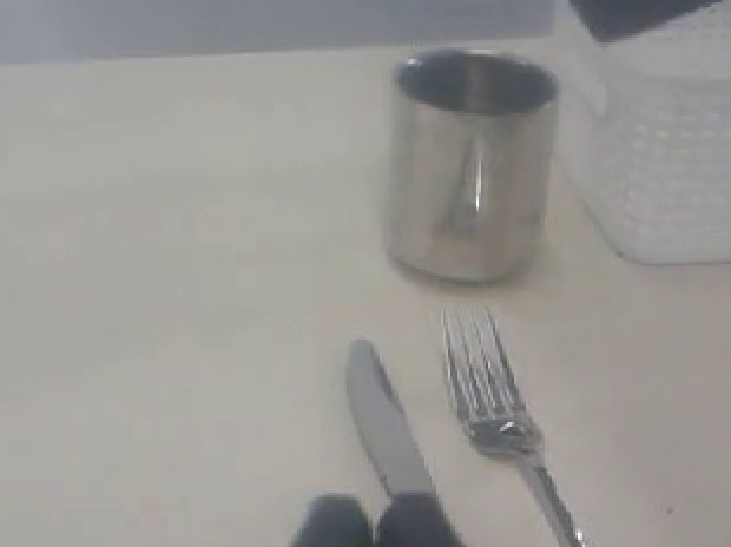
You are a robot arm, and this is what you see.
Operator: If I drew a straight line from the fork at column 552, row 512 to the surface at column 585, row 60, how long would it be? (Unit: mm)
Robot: 227
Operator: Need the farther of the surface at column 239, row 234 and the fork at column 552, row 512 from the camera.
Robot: surface at column 239, row 234
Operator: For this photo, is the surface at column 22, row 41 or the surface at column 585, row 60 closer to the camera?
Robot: surface at column 585, row 60
